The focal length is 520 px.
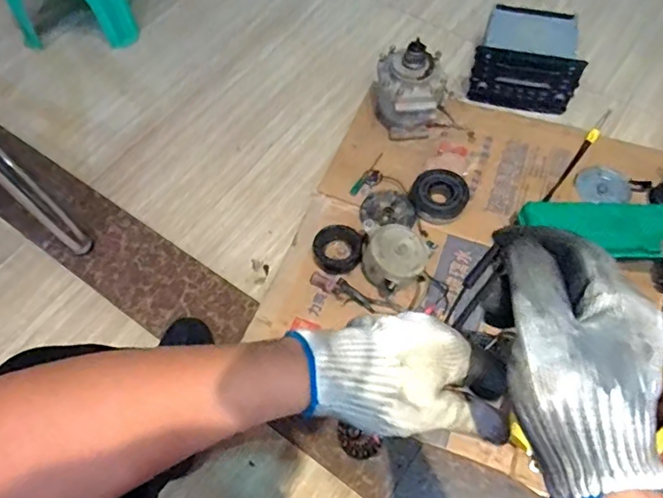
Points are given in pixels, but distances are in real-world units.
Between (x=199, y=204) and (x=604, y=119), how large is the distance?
86.8cm

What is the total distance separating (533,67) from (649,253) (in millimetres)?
457

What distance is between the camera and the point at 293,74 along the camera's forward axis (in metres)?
1.234

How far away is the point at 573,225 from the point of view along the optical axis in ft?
2.951

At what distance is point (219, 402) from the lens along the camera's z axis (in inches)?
11.87

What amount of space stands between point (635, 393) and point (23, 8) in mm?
1544

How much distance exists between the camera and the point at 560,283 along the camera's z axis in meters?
0.269

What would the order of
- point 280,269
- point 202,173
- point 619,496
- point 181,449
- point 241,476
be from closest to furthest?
point 619,496 < point 181,449 < point 241,476 < point 280,269 < point 202,173

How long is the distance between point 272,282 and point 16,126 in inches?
28.03

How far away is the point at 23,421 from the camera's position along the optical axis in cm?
27.1

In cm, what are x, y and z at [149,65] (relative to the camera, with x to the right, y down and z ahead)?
(-44.6, -45.1, 128.7)

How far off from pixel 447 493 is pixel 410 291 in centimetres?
32.7

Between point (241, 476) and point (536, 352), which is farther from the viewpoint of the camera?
point (241, 476)

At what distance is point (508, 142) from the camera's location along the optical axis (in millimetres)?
1079

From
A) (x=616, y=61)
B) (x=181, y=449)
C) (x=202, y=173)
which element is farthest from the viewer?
(x=616, y=61)

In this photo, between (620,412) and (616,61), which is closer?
(620,412)

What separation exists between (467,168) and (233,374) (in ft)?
2.752

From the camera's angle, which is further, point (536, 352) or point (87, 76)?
point (87, 76)

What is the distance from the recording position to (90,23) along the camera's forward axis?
4.456 ft

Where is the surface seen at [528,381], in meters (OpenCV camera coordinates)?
(0.097, 0.065, 0.253)

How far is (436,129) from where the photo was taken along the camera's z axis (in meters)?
1.107

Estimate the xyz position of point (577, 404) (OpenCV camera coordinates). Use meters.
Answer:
(0.114, 0.072, 0.239)

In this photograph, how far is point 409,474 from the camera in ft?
2.545
